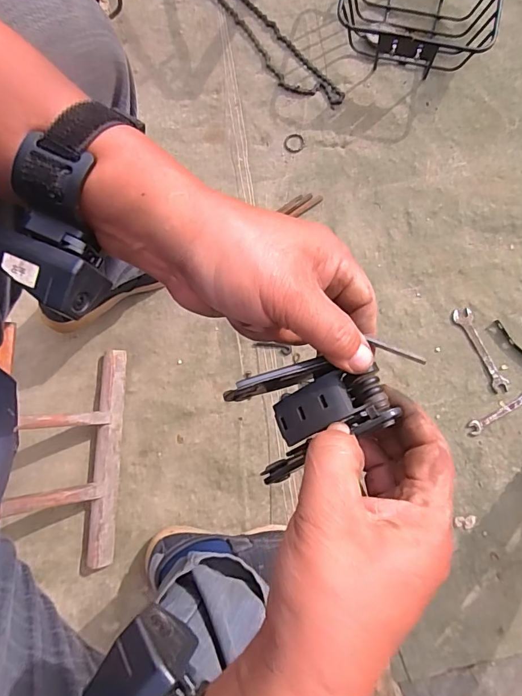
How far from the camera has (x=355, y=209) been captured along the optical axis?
2.348 feet

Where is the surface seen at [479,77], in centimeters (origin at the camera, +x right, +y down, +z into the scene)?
(39.6, -49.3, 67.8)

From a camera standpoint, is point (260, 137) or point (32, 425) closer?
point (32, 425)

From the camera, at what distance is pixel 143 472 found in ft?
2.433

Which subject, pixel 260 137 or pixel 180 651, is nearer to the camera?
pixel 180 651

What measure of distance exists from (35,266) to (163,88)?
2.350ft

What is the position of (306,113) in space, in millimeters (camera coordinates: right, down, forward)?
(85, -436, 728)

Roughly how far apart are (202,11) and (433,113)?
49.3 cm

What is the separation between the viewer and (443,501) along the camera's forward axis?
201mm

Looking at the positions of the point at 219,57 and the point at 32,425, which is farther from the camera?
the point at 219,57

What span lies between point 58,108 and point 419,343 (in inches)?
24.48

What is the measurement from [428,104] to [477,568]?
779 mm

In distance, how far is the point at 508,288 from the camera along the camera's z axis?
679 mm

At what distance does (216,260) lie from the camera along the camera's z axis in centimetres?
20.5

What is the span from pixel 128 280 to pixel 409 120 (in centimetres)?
56.1

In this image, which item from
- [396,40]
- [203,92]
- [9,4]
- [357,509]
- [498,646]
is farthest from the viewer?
[203,92]

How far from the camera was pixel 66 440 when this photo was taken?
0.753 m

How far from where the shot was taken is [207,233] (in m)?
0.207

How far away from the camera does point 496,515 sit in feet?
2.200

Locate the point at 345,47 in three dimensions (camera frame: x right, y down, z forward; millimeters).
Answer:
(158, -567, 718)

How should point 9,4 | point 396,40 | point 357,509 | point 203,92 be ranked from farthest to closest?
point 203,92 > point 396,40 > point 9,4 > point 357,509

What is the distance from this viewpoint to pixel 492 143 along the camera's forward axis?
2.244 feet

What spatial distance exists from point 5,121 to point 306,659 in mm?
272
